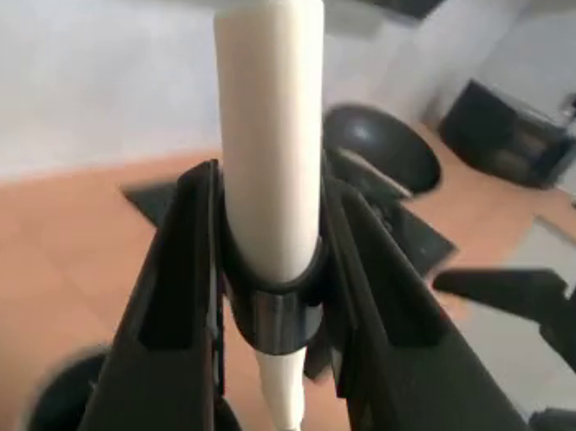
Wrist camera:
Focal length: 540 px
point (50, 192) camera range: 76.9 cm.
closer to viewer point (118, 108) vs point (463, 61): Point (118, 108).
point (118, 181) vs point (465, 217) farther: Point (465, 217).
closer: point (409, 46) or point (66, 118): Point (66, 118).
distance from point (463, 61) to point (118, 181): 132.1 cm.
